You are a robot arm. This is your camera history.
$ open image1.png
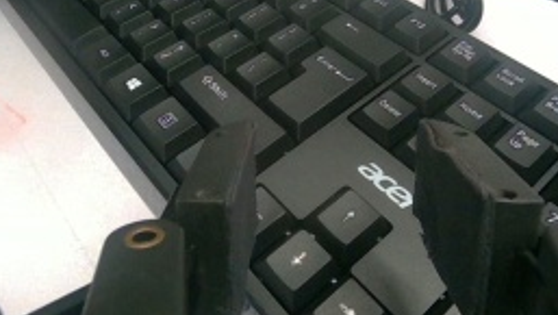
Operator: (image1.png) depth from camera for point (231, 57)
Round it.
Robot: 18 centimeters
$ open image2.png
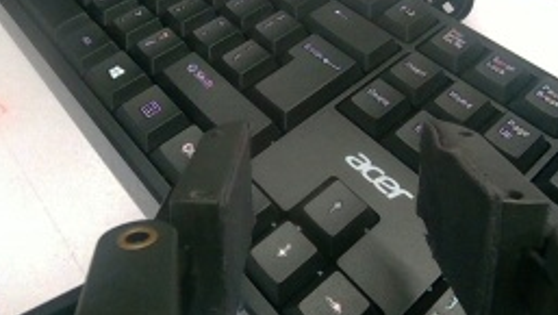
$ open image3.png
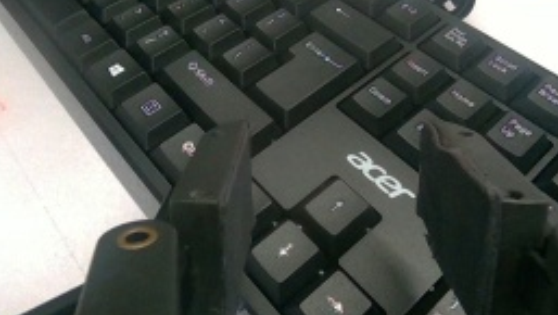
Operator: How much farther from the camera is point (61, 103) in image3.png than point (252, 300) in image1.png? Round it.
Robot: 6 centimeters
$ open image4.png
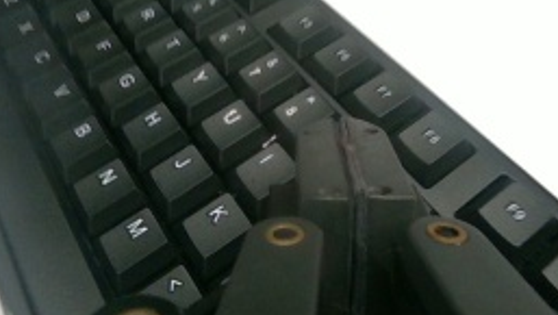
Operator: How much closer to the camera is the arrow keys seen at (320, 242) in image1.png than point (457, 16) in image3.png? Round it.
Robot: 5 centimeters
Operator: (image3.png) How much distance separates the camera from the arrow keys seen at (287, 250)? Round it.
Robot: 12 centimeters
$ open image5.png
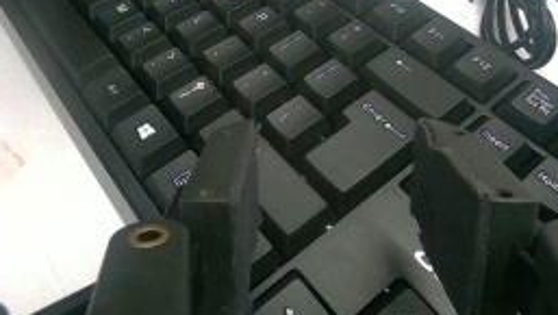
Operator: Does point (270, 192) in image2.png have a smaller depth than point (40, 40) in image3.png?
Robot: Yes
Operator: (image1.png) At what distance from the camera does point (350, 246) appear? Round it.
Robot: 13 centimeters
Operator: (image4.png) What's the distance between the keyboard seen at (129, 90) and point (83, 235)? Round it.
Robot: 5 centimeters
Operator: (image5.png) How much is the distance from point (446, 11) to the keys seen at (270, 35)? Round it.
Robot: 9 centimeters
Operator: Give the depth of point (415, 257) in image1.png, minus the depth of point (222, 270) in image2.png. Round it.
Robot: 5 centimeters
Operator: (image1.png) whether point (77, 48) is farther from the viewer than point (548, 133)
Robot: Yes
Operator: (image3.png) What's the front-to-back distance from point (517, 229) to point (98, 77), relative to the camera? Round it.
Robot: 10 centimeters
